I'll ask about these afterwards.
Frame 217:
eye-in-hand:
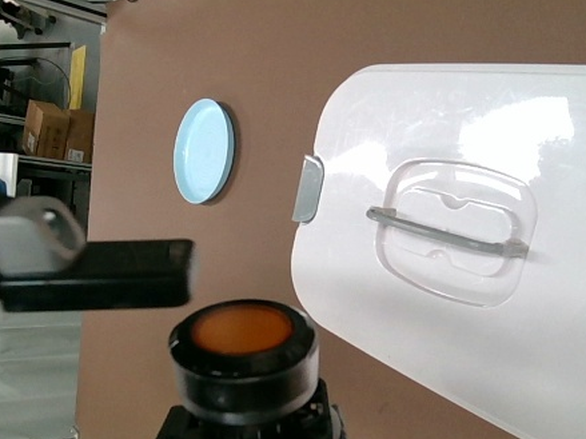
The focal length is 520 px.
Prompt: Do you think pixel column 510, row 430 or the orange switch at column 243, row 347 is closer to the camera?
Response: orange switch at column 243, row 347

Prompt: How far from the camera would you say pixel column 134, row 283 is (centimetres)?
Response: 18.7

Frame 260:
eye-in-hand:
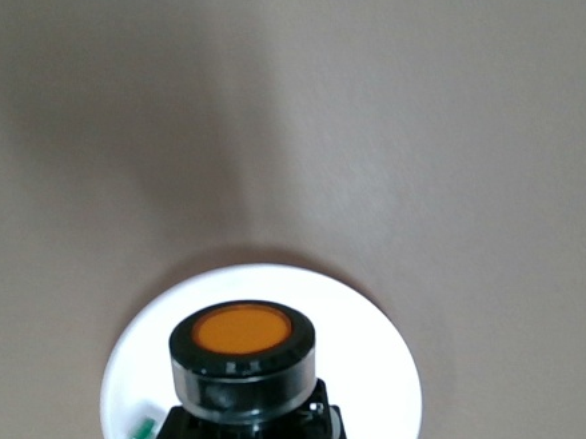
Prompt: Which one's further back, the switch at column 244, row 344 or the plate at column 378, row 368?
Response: plate

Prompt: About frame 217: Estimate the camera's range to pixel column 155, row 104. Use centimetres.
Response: 112.8

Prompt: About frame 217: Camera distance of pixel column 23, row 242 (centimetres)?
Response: 18.4

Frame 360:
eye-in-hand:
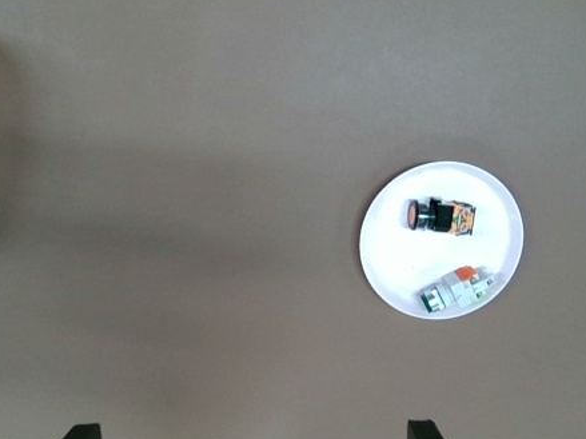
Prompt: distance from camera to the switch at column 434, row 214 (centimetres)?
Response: 57.1

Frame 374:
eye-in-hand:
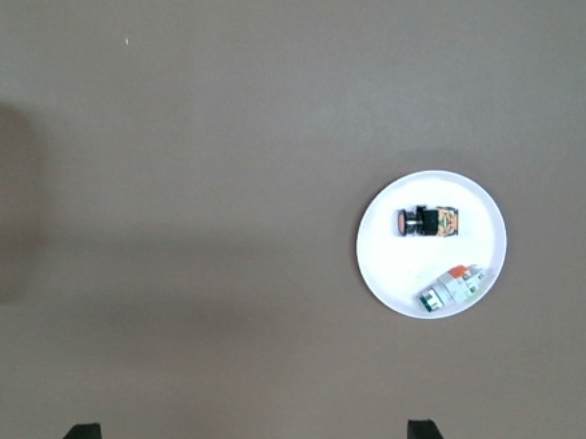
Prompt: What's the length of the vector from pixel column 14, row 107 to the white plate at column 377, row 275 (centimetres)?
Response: 49.7

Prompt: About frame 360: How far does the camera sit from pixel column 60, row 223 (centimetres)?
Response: 60.7

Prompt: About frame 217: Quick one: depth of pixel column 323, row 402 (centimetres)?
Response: 13.0

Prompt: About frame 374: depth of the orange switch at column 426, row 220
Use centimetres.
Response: 62.5

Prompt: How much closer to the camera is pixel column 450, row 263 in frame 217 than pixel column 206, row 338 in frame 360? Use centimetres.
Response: 25.4

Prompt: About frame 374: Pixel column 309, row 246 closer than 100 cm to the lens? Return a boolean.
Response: true

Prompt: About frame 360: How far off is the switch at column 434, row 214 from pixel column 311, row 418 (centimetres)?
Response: 30.4

